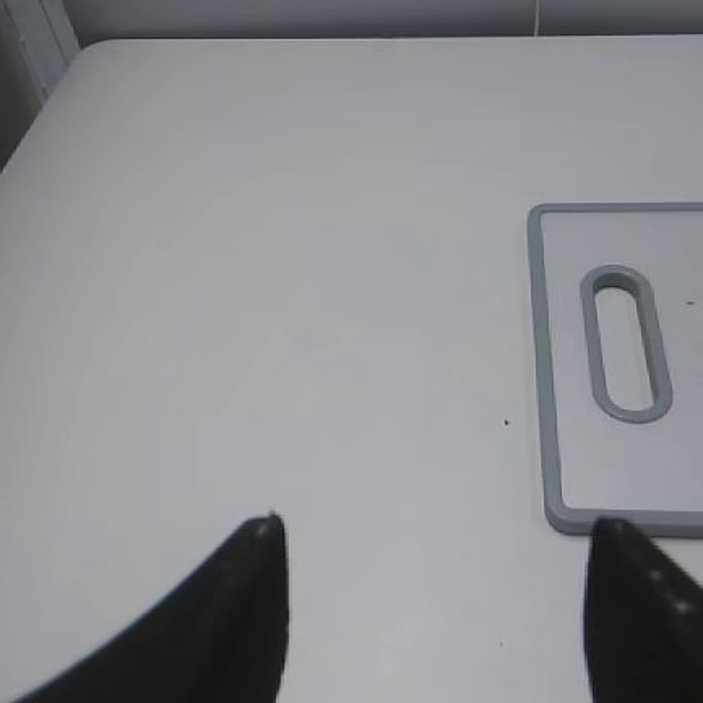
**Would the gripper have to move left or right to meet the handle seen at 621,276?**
Right

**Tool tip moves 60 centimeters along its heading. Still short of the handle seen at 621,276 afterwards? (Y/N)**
N

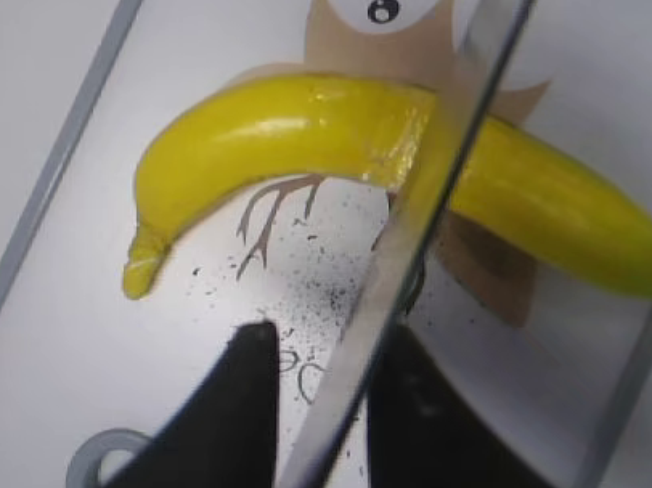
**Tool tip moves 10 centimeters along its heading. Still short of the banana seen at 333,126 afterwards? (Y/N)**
Y

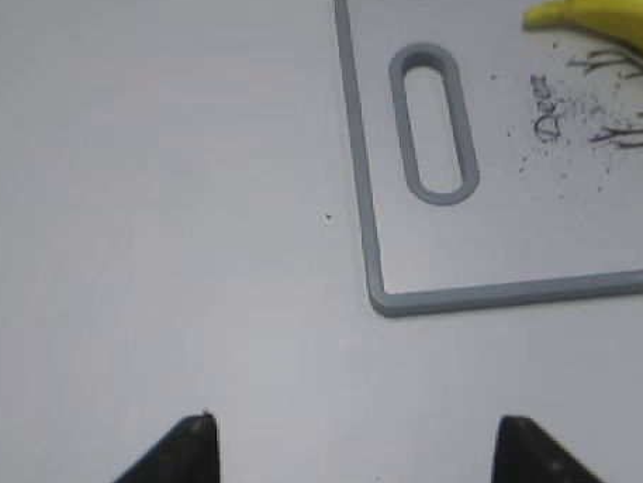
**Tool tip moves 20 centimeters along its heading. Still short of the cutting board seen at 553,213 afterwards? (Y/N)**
Y

